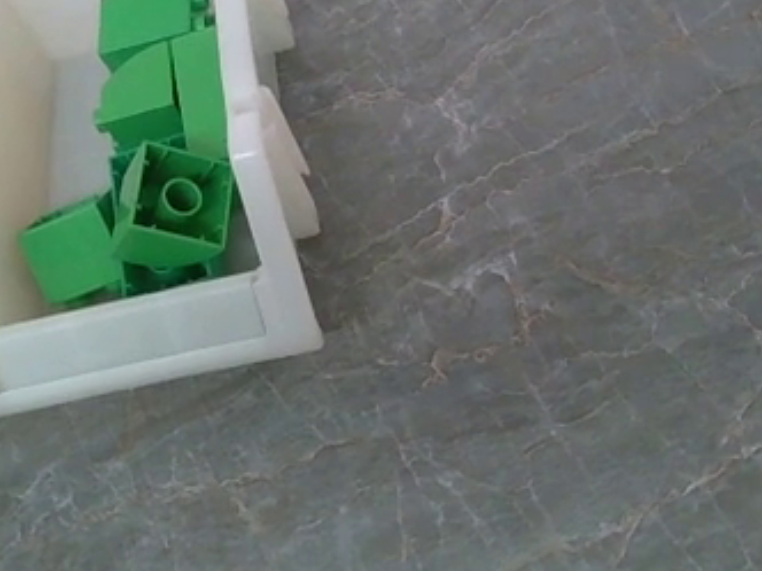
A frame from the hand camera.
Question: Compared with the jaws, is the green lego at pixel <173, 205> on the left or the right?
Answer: Left, that's it.

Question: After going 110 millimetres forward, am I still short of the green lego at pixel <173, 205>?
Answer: Yes.

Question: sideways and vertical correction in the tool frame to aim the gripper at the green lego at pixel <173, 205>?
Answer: Shift 59 millimetres to the left and 59 millimetres down.

